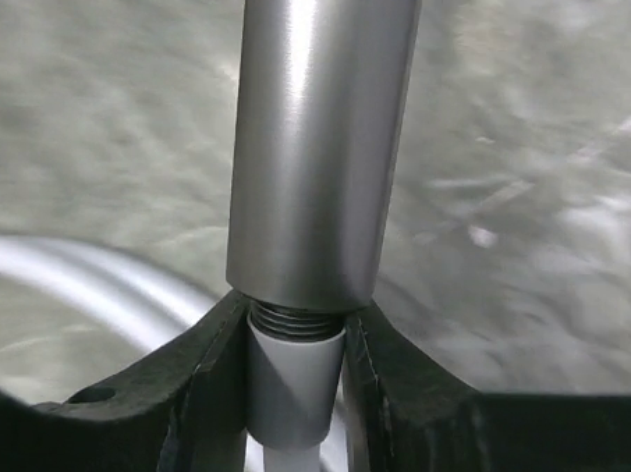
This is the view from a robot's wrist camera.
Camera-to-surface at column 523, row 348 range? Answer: 7.1 inches
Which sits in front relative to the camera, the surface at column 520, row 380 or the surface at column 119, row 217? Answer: the surface at column 520, row 380
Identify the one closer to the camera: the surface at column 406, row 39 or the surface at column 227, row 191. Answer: the surface at column 406, row 39
